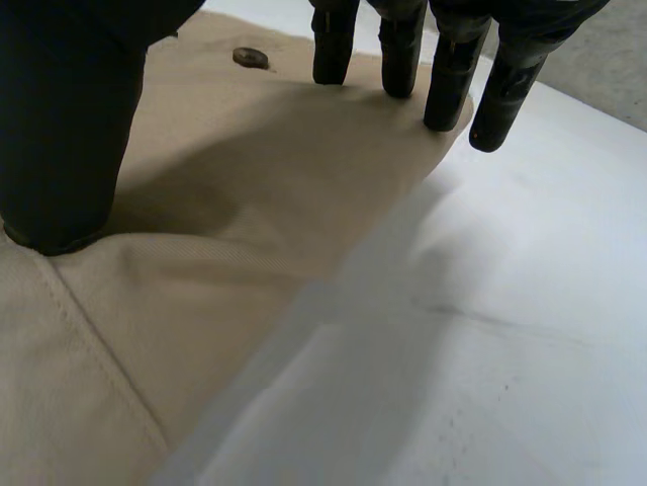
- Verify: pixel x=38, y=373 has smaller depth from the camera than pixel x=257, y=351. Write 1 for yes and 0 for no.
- 1
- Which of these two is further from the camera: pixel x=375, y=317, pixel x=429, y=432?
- Pixel x=375, y=317
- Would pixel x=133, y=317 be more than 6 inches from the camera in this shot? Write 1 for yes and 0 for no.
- 0
